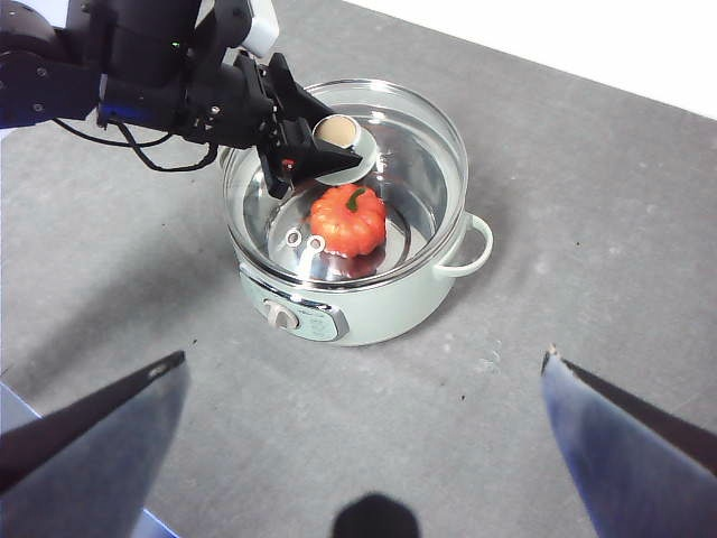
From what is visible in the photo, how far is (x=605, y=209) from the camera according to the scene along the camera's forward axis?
2.078 ft

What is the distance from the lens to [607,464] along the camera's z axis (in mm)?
103

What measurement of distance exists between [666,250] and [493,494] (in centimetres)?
35.3

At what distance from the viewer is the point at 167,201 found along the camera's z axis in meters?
0.675

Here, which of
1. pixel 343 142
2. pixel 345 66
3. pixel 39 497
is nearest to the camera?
pixel 39 497

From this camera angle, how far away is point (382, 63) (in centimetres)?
80.6

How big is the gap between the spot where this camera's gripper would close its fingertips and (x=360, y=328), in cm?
35.8

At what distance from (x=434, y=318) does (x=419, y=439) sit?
0.437ft

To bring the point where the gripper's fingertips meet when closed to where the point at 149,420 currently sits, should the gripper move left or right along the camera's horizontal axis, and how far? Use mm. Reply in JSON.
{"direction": "left", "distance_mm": 46}

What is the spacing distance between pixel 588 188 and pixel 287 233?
1.274ft

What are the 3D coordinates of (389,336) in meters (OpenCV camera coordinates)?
(0.022, 0.072, 0.520)

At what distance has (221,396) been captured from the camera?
0.529 metres

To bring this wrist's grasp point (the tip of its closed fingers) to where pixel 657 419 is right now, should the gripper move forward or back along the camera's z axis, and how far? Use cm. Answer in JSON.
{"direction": "back", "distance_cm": 3.9}

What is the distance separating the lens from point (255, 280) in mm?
471

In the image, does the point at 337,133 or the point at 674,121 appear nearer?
the point at 337,133

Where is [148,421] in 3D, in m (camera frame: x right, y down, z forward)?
(-0.046, 0.032, 0.106)

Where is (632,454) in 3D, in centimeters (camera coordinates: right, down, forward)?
(5.0, 3.5, 9.5)

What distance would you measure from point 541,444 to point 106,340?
0.476 meters

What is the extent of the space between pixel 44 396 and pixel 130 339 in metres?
0.101

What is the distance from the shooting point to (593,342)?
541mm

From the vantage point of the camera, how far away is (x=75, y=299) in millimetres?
600

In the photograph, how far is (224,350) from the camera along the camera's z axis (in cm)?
55.7

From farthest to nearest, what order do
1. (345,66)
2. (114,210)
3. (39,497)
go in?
(345,66) → (114,210) → (39,497)

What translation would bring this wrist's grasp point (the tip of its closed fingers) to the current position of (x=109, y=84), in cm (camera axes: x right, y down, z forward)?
(-16.6, -14.4, 19.4)

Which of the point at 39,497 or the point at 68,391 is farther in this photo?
the point at 68,391

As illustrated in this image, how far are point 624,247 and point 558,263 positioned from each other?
0.083 m

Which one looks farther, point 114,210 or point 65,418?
point 114,210
